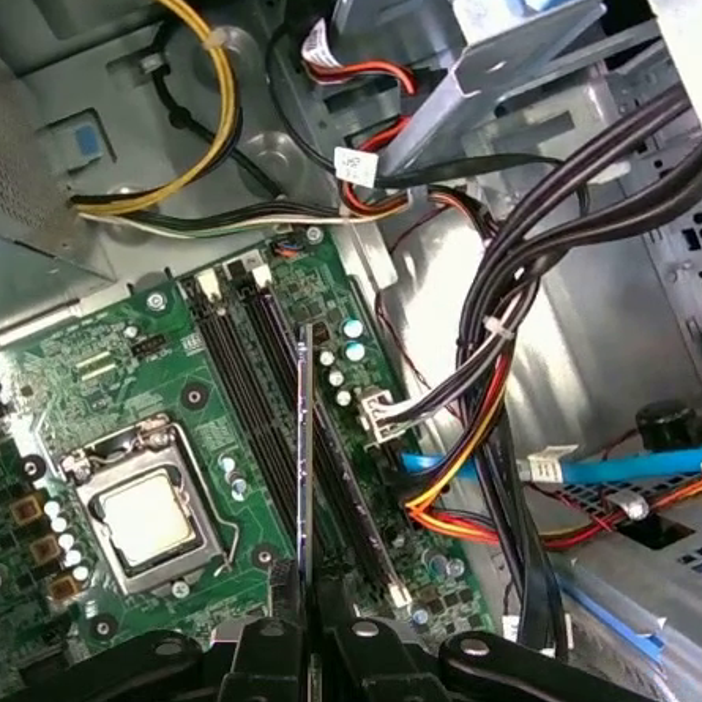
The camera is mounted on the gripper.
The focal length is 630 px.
What's the CPU socket's width? A rough figure will do.
49mm.
Need depth of the CPU socket from the camera. A rough figure will do.
260mm.
